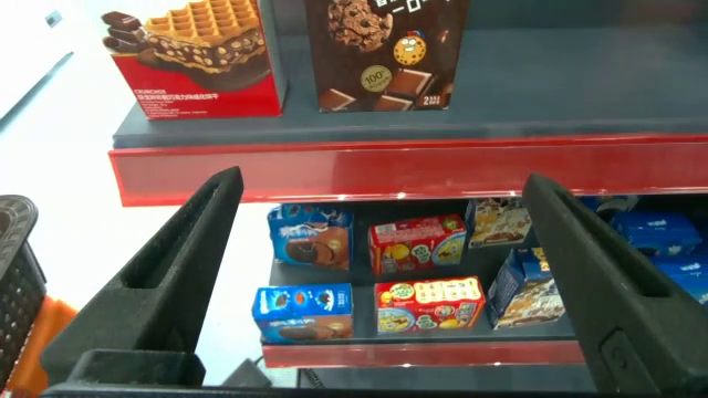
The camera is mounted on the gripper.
Is the cookie box at (x=440, y=303) at a larger or smaller distance from the camera than the wafer box at (x=193, y=49)? Say farther or closer.
farther
Direction check: does moving the cookie box at (x=440, y=303) to the black basket at (x=23, y=280) mean going left or right in the image?
left
Pick the wafer box at (x=193, y=49) as your reference: is the black basket at (x=23, y=280) to the left or to the right in the frame?
left
in the photo, does the wafer box at (x=193, y=49) have to go down or up to get to the black basket at (x=23, y=280)?
down
Thinking about the cookie box at (x=440, y=303), would the black basket at (x=23, y=280) need to go farther away from the camera or closer to the camera to end up in the same spot?
farther
